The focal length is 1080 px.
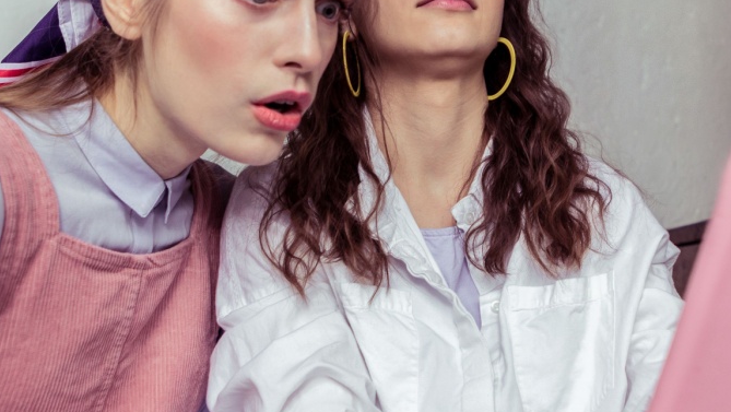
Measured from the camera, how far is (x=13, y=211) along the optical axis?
40.9 inches

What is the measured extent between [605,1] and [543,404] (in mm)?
1639

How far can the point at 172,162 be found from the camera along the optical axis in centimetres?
115

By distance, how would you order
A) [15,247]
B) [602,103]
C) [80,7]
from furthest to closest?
1. [602,103]
2. [80,7]
3. [15,247]

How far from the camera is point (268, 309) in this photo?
117 centimetres

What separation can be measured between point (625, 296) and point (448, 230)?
0.23m

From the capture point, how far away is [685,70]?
2758 millimetres

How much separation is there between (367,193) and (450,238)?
0.12 m

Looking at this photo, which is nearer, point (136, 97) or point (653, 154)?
point (136, 97)

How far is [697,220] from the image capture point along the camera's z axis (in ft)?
9.03

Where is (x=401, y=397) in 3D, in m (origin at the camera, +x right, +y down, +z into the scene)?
(0.04, 0.21, 1.16)

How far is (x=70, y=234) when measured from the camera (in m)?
1.10

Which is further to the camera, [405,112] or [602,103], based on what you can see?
[602,103]

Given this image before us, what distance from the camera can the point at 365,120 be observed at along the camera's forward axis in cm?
135

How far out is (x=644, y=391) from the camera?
1.21 metres

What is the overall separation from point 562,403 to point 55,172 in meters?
0.58

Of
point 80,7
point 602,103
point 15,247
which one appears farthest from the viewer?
point 602,103

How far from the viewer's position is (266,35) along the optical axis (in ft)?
3.51

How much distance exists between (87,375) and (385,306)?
1.05ft

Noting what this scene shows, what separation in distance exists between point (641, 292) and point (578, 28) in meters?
1.40

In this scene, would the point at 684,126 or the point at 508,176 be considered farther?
the point at 684,126

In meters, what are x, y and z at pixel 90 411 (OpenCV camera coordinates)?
(-0.28, 0.21, 1.14)

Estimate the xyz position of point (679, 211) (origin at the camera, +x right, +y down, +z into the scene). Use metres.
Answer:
(0.80, 0.01, 2.67)
